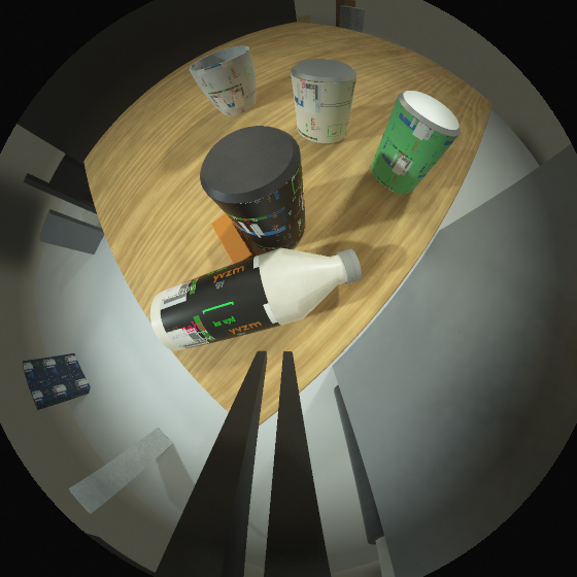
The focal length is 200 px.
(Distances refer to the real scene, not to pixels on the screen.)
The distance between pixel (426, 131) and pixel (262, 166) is 5.6 in.
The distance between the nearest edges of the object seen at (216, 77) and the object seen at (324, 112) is 3.6 in.
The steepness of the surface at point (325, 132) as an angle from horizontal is 90 degrees.
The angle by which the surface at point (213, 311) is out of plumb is 78 degrees.
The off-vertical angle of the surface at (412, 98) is 90 degrees.
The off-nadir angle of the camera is 7 degrees.
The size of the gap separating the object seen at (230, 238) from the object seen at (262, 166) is 0.2 in.
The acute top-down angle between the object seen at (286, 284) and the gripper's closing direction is 16 degrees.
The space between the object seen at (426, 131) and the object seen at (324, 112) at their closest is 2.1 in.
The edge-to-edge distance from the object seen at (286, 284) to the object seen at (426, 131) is 4.3 in.
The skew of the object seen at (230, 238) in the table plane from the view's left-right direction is 58 degrees.
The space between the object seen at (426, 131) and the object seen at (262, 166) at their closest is 4.2 in.
